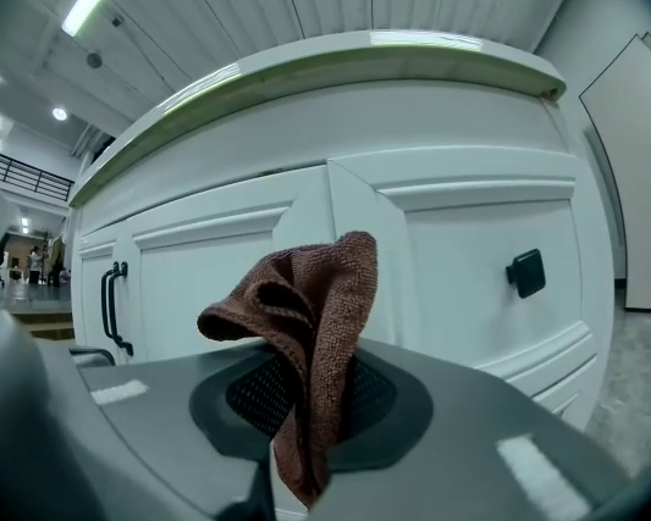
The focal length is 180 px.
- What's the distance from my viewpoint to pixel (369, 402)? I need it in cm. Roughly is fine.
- 7cm
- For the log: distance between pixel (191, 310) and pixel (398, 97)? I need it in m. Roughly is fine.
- 0.29m
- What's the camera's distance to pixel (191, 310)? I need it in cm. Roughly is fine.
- 15cm
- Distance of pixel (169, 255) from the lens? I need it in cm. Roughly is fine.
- 16cm
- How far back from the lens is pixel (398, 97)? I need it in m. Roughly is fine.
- 0.13m
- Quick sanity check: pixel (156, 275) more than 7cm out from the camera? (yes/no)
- Yes
